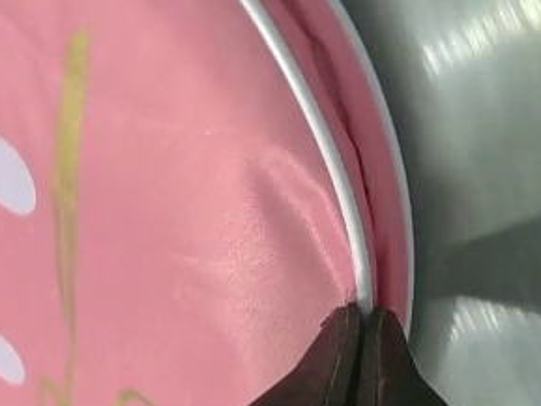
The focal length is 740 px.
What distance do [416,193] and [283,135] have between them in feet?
0.095

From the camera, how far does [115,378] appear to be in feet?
0.659

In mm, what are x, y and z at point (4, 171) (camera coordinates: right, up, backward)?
(-65, 8, -197)

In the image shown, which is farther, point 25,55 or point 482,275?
point 25,55

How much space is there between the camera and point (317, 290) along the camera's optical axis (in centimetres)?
14.8

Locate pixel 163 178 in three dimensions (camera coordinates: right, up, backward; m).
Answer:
(-0.022, 0.005, -0.164)

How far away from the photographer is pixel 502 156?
13.0 cm

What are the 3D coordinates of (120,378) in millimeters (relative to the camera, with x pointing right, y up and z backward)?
(-38, -46, -199)

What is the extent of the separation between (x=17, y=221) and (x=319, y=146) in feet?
0.327

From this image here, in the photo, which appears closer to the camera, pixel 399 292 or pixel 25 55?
pixel 399 292

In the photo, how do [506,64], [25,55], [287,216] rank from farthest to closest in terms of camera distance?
[25,55] → [287,216] → [506,64]

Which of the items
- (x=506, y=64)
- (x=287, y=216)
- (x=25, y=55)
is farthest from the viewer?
(x=25, y=55)

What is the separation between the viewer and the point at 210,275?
165 mm

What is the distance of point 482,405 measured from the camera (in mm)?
154

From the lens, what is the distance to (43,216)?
0.194 meters

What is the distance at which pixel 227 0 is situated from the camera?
0.451 feet

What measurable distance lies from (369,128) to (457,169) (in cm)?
1.9

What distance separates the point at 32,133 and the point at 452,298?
0.106m

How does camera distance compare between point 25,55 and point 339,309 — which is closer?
point 339,309

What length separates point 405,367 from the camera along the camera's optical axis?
0.348 feet

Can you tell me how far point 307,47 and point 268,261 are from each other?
0.045 meters

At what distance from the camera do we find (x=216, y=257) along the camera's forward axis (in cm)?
16.2

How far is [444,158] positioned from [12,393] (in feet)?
0.533
